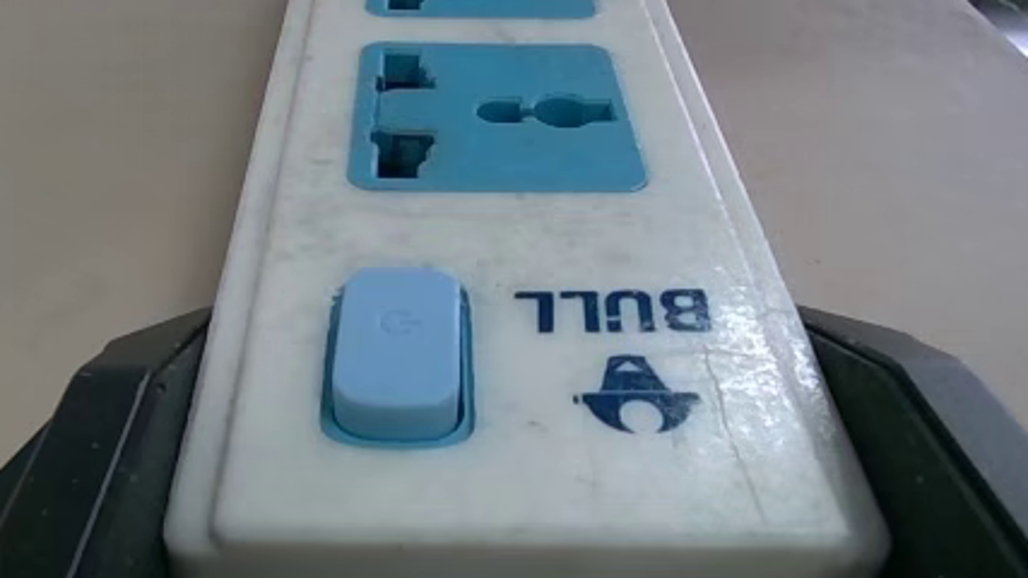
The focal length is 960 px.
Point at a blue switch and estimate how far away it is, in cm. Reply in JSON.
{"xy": [396, 352], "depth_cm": 8.1}
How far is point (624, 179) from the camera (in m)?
0.105
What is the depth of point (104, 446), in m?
0.071
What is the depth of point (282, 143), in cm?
11.4
